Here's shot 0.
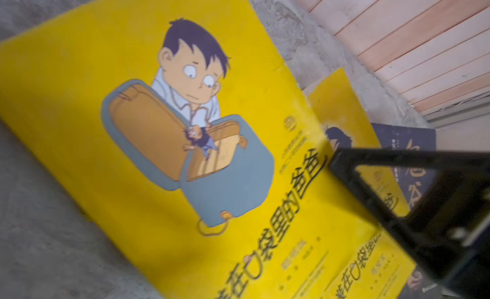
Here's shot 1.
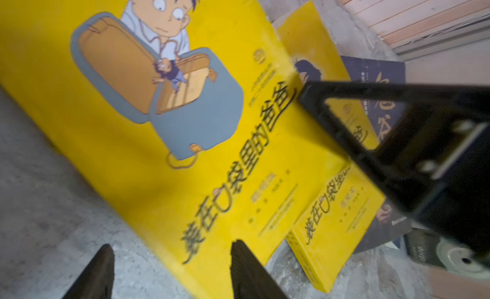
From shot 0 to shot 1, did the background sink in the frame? no
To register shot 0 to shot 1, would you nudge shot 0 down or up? up
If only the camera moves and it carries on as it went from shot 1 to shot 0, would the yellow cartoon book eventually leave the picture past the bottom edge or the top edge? the bottom edge
